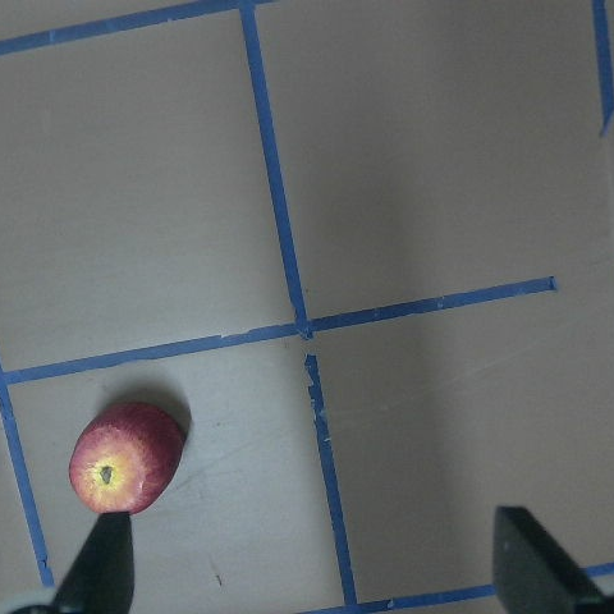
Left or right: which way must the jaws travel to line up with the red apple at (127, 453)?
Answer: left
Estimate how much forward motion is left before the fingertips draw even with the red apple at (127, 453).
Answer: ~0.232 m
